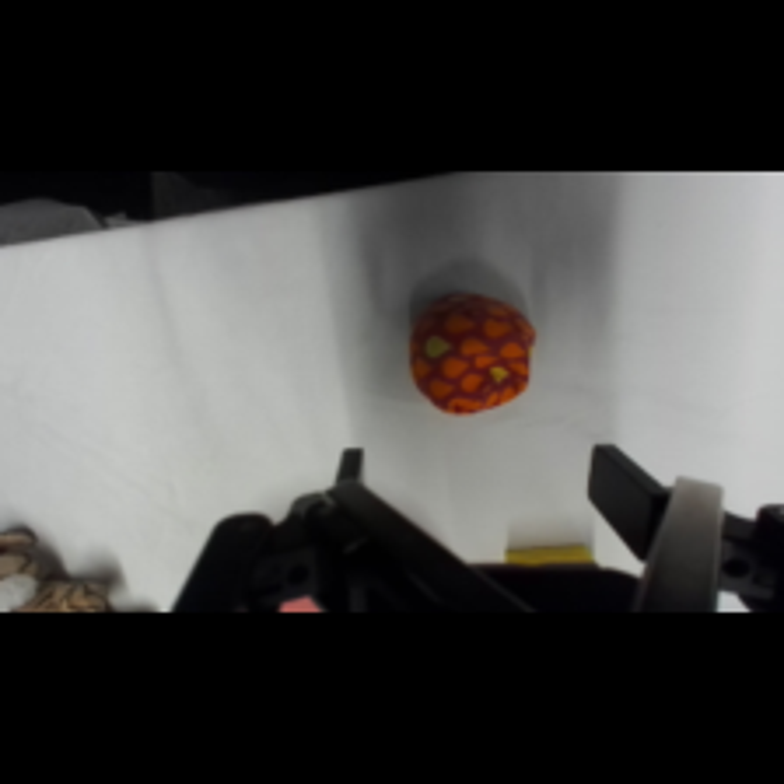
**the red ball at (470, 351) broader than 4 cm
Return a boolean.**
True

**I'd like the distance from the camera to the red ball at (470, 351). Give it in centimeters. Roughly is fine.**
21 cm.

